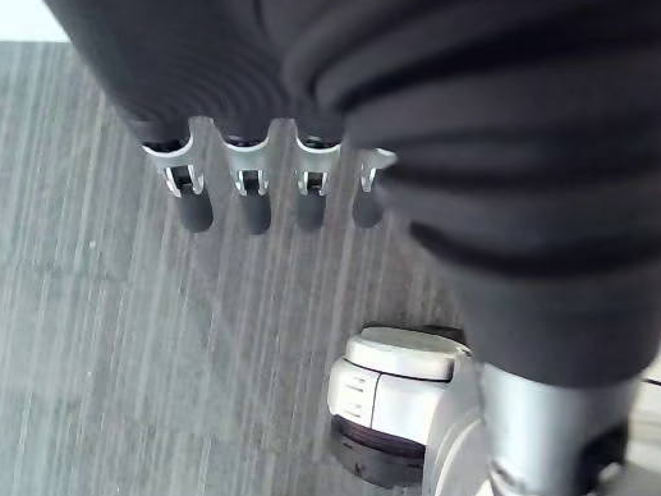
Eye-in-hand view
Prompt: Work out how far the floor at column 45, row 325 is from the camera's viewpoint. In m, please.
Response: 0.615

Prompt: distance camera pixel column 614, row 293
In m, please.
Response: 0.073

Prompt: Using depth, how far is pixel column 1, row 193 from pixel column 279, row 246, in m?
Response: 0.482

